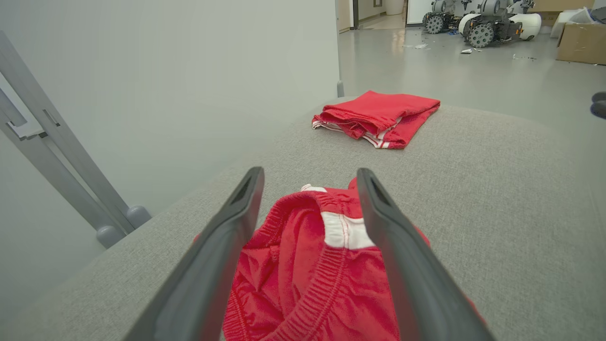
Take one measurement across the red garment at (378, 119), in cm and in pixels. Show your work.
Real size ≈ 18.4 cm
Edge pixels: (319, 114), (422, 123)
Size in the image = √((422 - 319)² + (123 - 114)²) = 103 px
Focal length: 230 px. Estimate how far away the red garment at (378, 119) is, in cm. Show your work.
Distance from the camera = focal length × real size / size in the image = 230 × 18.4 / 103 = 41.1 cm
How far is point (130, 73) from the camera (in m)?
0.47
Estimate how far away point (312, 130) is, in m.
0.46
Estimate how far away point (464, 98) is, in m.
1.54
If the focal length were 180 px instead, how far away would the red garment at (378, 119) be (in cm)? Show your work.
Distance from the camera = focal length × real size / size in the image = 180 × 18.4 / 103 = 32.2 cm
